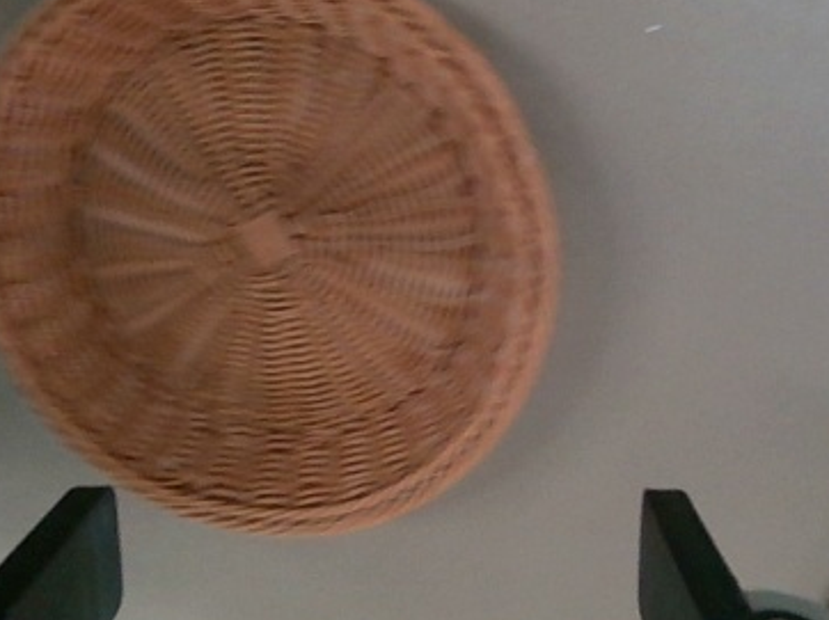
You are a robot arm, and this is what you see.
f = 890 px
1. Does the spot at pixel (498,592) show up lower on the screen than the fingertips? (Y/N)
Y.
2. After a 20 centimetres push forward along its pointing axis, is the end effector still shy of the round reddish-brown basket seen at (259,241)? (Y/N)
Y.
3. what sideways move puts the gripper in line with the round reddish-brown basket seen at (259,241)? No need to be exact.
Left by 8 centimetres.
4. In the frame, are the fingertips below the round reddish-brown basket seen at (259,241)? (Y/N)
Y.
